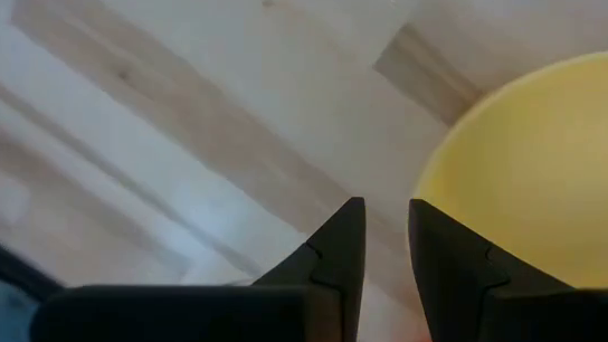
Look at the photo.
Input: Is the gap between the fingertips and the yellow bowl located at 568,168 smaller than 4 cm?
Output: no
